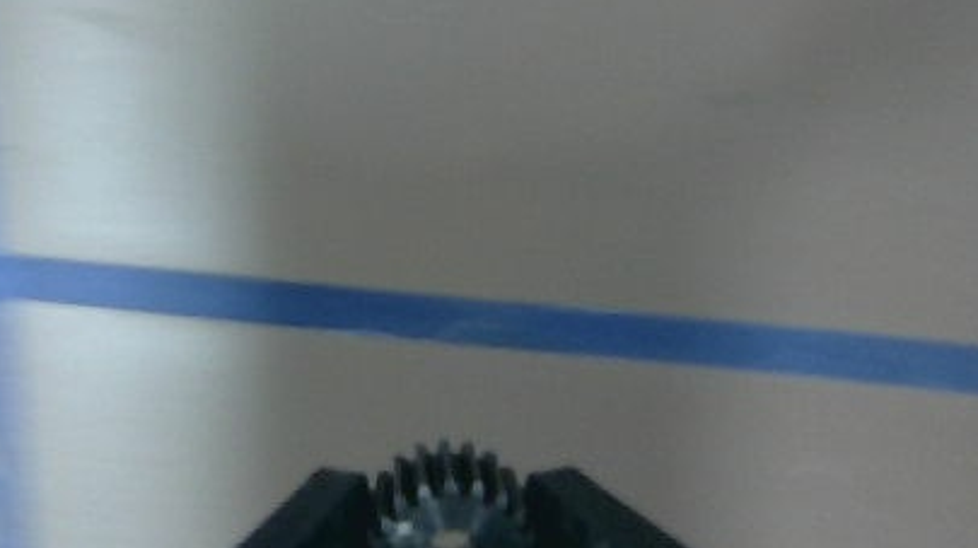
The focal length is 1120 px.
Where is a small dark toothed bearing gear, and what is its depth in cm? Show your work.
Pixel: (452, 544)
Edges: (373, 541), (527, 541)
Apparent span = 527 − 373 = 154 px
True span ≈ 1.8 cm
Distance from the camera = focal length × true span / apparent span = 1120 × 1.8 / 154 = 13.1 cm
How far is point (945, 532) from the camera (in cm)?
21.7
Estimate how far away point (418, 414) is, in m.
0.22
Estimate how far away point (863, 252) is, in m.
0.21
